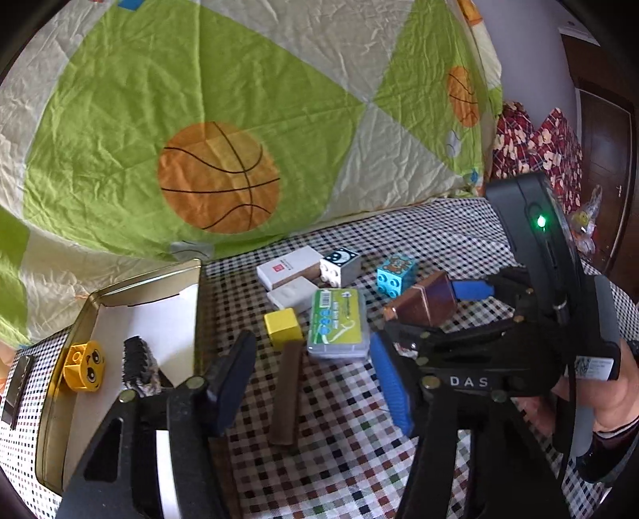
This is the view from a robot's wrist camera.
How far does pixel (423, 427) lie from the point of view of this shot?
6.1 cm
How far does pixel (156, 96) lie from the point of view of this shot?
17.9 cm
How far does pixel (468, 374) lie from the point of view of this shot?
9.4 cm
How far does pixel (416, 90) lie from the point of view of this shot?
32.3 cm
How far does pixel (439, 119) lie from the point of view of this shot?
37.7 cm
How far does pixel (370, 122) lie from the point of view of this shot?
32.4 cm
